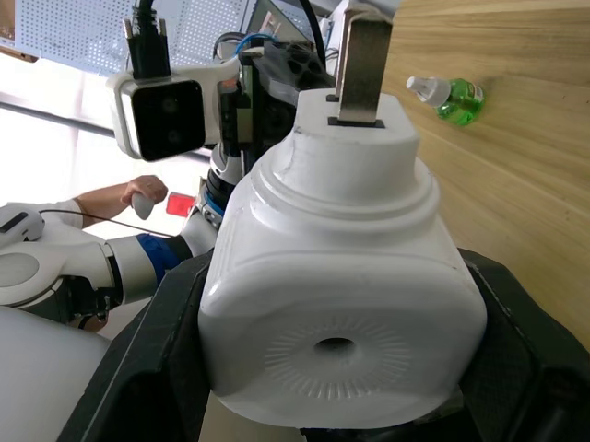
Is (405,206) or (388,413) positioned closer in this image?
(405,206)

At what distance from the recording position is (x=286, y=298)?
2.46 inches

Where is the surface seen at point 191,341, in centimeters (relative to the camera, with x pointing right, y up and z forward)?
(-2.0, -2.3, 6.8)

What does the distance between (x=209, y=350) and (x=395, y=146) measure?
0.171 feet

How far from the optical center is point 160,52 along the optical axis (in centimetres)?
18.5

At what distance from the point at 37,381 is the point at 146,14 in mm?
222

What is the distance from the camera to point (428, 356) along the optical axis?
0.073m

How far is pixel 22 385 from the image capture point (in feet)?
0.698

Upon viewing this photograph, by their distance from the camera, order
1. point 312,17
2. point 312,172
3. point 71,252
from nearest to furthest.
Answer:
point 312,172
point 312,17
point 71,252

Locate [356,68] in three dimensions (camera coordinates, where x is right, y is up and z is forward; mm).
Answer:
(11, 27, 64)

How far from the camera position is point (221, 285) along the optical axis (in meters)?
0.063

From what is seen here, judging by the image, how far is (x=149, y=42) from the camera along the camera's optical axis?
181 millimetres

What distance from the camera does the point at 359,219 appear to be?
0.208 feet

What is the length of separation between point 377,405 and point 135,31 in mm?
197

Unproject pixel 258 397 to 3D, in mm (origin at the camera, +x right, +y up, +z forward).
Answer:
(-9, -40, 82)

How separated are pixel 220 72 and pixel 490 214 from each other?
27.5 centimetres

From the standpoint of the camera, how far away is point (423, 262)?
6.3 cm

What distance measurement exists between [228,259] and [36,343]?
0.244m

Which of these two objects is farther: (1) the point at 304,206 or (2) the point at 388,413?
(2) the point at 388,413

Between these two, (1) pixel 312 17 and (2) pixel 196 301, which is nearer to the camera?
(2) pixel 196 301

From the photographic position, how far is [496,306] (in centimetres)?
6.8

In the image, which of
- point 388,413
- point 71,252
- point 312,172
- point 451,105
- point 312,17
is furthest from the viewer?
point 451,105
